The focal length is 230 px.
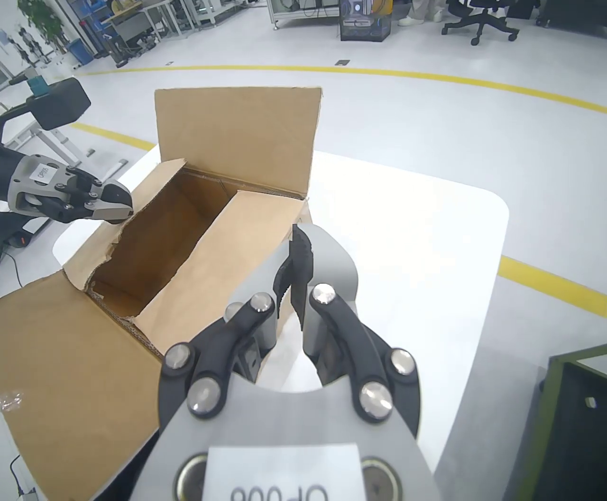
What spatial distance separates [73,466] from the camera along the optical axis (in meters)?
0.148

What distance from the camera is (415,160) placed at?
1283 mm

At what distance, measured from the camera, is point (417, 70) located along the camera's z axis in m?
1.769

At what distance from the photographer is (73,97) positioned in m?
0.212

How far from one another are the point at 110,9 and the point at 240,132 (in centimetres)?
572.7

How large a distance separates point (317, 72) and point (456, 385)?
8.298ft

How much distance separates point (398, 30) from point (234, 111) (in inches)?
122.65

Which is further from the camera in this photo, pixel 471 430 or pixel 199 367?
pixel 471 430

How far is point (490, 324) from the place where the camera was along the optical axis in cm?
79.2

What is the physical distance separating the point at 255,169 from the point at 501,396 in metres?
1.026

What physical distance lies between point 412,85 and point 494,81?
0.599m

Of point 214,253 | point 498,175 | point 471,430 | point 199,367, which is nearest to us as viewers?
point 199,367

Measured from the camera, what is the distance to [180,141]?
369 mm

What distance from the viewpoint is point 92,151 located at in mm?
2206

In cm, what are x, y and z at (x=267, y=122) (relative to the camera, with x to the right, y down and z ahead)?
(-3.5, -15.2, 28.0)

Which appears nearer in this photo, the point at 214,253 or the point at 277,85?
the point at 214,253

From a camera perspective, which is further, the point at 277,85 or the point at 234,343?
the point at 277,85

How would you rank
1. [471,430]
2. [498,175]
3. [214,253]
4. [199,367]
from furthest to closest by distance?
[498,175] → [471,430] → [214,253] → [199,367]

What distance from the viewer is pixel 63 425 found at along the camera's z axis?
0.168 meters

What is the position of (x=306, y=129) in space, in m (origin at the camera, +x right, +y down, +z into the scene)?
(0.013, -0.131, 0.258)

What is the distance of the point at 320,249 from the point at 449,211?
411mm

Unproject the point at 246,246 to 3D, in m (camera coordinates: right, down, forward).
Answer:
(-0.059, 0.004, 0.276)

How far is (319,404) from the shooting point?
0.057 meters
